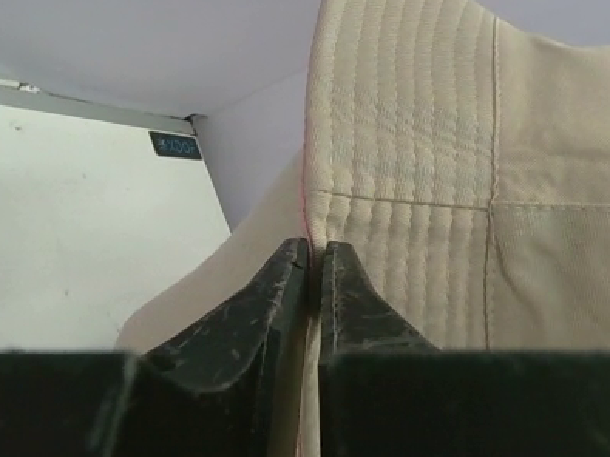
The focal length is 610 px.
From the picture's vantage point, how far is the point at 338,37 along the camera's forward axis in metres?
0.181

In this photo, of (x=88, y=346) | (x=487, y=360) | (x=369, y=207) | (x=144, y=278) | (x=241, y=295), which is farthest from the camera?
(x=144, y=278)

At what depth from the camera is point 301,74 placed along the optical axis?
0.863 metres

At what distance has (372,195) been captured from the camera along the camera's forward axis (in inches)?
6.77

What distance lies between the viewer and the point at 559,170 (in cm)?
18.5

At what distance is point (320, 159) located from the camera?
167 mm

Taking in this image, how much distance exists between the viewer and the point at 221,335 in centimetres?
9.0

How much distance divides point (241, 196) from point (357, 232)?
75.3cm

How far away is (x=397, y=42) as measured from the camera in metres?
0.191

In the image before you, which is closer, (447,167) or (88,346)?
(447,167)

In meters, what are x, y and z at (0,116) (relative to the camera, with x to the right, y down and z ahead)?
(-0.272, -0.101, 0.550)

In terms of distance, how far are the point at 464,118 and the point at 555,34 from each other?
2.092 feet

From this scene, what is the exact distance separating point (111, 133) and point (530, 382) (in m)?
0.706

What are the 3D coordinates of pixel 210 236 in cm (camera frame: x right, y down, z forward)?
(-12.1, 1.0, 79.7)

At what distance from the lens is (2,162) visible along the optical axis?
0.532 meters

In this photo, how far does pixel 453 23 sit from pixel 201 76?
1.970ft

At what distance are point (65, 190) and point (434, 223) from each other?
1.608 ft

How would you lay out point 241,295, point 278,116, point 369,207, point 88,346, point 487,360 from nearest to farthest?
point 487,360 → point 241,295 → point 369,207 → point 88,346 → point 278,116

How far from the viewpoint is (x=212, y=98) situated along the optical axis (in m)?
0.843

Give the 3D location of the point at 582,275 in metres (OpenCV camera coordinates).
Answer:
(0.083, 0.014, 0.176)

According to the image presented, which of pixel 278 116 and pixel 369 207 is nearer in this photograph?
pixel 369 207

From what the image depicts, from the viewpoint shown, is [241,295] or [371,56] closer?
[241,295]
